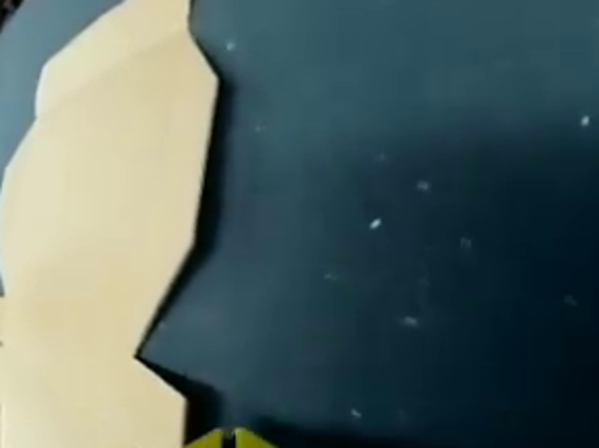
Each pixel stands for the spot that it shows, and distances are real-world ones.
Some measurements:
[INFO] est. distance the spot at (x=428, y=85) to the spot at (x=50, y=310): 8.4 inches
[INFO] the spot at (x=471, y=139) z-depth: 3.7 inches
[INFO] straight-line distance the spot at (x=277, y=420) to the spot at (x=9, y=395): 9.5 inches
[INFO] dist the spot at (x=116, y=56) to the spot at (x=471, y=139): 7.7 inches
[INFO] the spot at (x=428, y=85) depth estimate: 4.0 inches
